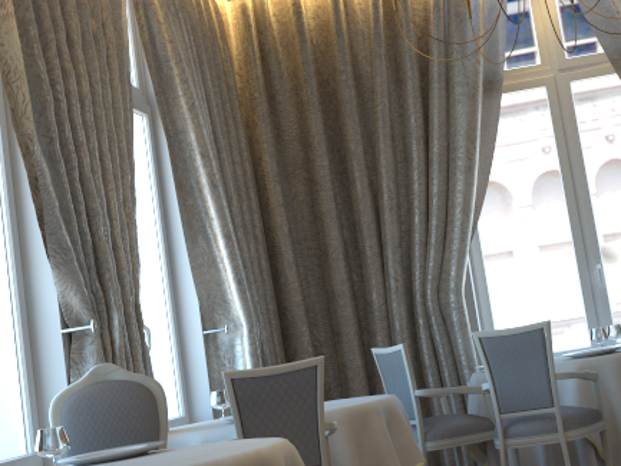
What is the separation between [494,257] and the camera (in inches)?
654

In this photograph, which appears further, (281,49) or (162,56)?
(281,49)

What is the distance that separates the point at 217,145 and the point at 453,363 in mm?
2443

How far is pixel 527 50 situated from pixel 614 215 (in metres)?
2.48

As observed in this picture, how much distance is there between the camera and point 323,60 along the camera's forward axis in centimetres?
1039

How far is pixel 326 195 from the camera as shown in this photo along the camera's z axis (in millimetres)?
10034

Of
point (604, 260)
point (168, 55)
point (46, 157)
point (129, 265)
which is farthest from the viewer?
point (604, 260)

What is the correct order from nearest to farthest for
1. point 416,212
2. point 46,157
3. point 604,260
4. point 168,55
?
point 46,157
point 168,55
point 416,212
point 604,260

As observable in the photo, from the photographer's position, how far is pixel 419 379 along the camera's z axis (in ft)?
32.5

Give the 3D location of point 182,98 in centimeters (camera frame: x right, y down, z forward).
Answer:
(-86, -92, 867)

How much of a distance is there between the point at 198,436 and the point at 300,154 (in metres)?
4.12

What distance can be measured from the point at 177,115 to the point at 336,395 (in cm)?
276

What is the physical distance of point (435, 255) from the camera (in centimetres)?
976

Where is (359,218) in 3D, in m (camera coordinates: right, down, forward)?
(0.38, -0.11, 9.98)

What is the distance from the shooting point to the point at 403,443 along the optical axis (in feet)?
22.9

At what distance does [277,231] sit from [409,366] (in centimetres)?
226

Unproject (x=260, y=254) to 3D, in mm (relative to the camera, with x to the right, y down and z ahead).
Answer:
(-381, 161, 9897)

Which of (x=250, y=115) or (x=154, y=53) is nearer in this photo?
(x=154, y=53)

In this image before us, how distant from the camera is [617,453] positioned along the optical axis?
26.0 feet

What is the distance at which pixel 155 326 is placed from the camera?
9148 mm

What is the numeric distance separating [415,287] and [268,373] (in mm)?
4018

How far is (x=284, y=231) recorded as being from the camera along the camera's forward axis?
33.1 ft

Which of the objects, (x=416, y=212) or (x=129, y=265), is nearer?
(x=129, y=265)
